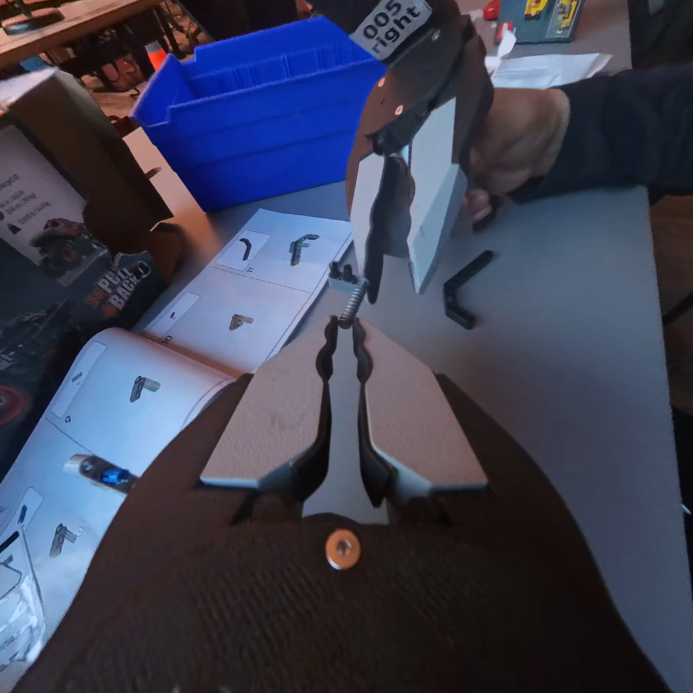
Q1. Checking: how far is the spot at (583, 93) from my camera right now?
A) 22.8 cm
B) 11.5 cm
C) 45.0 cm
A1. A)

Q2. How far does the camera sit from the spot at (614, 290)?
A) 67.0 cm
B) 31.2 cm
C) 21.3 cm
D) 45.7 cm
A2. C)

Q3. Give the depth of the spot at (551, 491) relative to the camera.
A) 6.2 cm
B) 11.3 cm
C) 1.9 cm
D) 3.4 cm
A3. A)

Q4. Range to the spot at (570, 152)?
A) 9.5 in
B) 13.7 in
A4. A)

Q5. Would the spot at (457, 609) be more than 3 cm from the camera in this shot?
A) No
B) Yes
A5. B)

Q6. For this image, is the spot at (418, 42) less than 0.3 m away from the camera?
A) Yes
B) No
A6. A)

